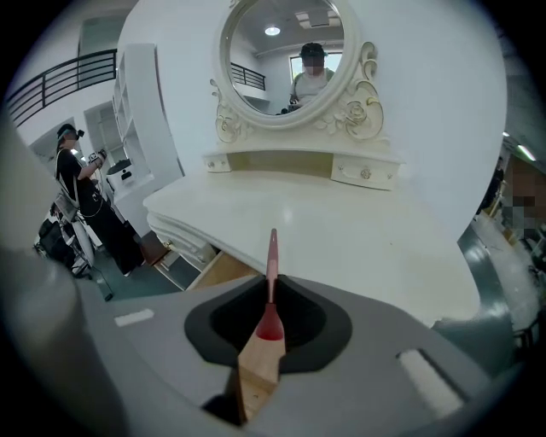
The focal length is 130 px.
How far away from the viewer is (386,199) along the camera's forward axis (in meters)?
0.258

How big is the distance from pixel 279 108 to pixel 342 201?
0.397 meters

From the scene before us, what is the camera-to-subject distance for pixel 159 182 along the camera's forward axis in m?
0.821

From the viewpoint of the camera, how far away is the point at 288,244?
19.5 centimetres

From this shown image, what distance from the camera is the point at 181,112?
60.4 centimetres

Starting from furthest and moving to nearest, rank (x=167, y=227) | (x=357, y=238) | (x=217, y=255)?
(x=167, y=227) > (x=217, y=255) > (x=357, y=238)

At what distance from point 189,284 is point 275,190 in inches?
42.37

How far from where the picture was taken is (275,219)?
24.2 cm

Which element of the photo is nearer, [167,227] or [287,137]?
[167,227]

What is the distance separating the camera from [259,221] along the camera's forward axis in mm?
243

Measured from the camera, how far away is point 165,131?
748 millimetres

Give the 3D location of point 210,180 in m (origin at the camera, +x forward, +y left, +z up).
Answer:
(0.467, 0.246, 0.141)

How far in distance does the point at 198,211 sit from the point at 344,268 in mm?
326

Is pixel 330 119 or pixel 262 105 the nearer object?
pixel 330 119

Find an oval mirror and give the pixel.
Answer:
[286,55]

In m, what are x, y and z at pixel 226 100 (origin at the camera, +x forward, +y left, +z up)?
(0.412, 0.194, 0.486)

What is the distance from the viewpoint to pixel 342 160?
0.302 metres

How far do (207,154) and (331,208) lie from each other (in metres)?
0.534
